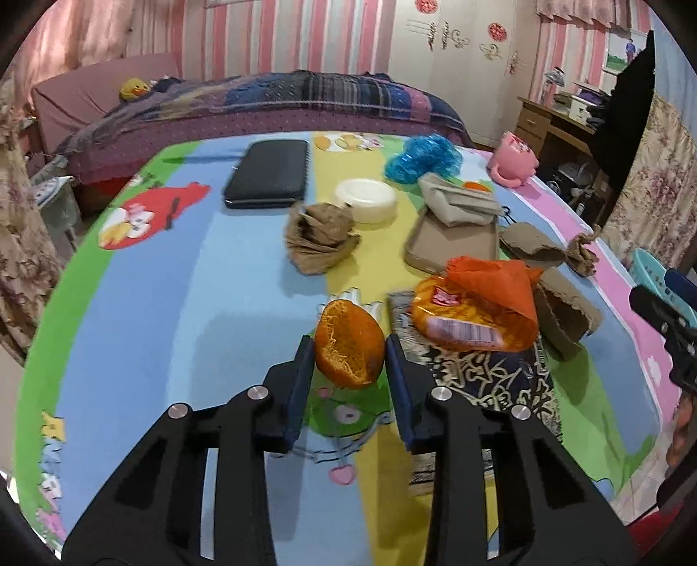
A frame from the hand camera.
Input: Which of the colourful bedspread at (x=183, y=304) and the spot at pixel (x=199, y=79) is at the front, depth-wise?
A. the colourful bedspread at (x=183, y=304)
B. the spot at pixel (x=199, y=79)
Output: A
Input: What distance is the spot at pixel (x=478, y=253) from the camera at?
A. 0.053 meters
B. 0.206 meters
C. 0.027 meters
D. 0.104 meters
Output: B
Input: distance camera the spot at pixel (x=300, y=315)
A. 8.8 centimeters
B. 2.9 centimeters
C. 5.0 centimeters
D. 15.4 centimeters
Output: D
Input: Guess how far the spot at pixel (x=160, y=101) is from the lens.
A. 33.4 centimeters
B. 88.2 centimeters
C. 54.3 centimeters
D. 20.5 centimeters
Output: B
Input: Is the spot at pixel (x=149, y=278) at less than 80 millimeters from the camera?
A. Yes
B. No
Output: B
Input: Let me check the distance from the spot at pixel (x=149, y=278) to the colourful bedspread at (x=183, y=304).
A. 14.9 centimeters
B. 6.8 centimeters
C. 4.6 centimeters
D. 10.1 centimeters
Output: C
